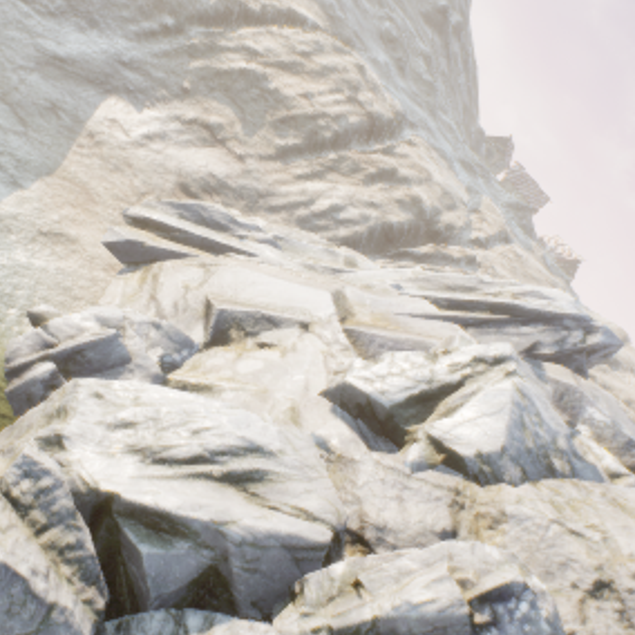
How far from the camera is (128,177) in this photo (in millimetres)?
27029

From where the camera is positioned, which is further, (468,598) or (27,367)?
(27,367)

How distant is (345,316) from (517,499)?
872 centimetres

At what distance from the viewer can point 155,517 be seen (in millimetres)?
12144

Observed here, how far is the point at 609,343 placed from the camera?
965 inches

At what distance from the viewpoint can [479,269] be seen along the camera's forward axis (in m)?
42.3

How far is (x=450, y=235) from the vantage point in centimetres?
4393

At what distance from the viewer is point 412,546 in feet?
47.5

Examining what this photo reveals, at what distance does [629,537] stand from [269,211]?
21.2m

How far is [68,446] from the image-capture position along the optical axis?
12803 mm

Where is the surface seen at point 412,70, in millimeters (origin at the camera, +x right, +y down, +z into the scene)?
(9025, -24550, 70801)

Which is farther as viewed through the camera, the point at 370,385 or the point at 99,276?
the point at 99,276

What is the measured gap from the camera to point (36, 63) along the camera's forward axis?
26586 millimetres

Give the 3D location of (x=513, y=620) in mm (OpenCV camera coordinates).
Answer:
(2913, 4629, 12090)

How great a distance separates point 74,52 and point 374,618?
25971 millimetres

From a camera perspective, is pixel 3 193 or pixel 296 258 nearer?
pixel 3 193

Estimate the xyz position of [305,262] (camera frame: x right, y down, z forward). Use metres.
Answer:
(-0.62, -2.24, 28.35)

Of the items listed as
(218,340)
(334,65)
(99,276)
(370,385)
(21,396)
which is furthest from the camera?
(334,65)

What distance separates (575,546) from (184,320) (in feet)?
37.4

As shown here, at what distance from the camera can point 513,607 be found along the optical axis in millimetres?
12234

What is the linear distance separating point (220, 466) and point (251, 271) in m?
11.1

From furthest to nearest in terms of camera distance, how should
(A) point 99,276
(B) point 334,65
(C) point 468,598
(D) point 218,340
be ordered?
(B) point 334,65
(A) point 99,276
(D) point 218,340
(C) point 468,598

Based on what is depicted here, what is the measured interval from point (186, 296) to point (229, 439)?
8441 millimetres
